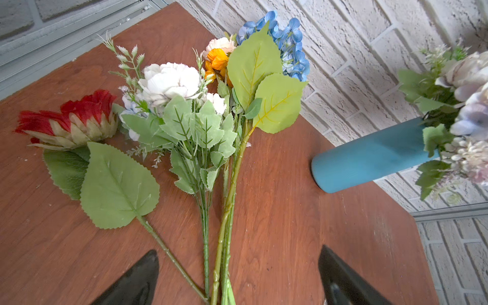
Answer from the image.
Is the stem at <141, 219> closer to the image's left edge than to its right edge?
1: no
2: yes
2
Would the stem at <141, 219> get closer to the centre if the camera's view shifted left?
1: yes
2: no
1
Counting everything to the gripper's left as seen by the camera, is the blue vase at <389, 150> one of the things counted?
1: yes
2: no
2
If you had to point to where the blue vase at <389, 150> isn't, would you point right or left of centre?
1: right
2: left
2
